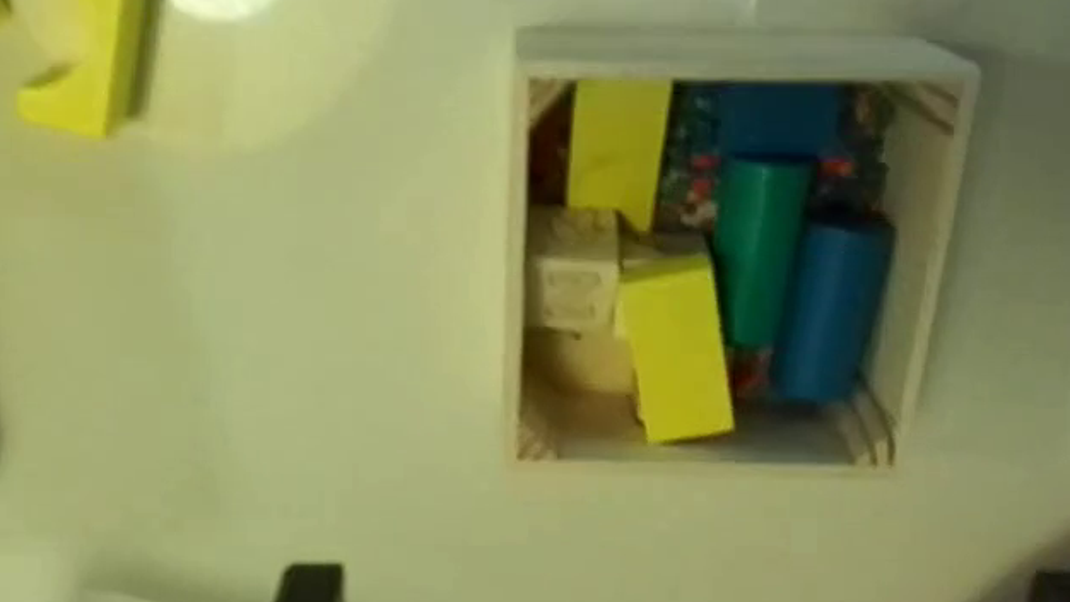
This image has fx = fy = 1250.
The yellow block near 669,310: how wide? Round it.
0.03m
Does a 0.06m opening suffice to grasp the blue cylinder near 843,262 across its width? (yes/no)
yes
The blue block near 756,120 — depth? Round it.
0.40m
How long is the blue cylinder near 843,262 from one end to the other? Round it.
0.06m
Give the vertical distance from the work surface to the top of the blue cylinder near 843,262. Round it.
0.03m
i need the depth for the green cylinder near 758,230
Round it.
0.40m
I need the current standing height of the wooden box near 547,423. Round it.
0.06m
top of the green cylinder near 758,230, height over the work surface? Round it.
0.03m
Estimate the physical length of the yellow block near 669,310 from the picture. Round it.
0.06m
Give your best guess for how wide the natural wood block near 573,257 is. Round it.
0.03m
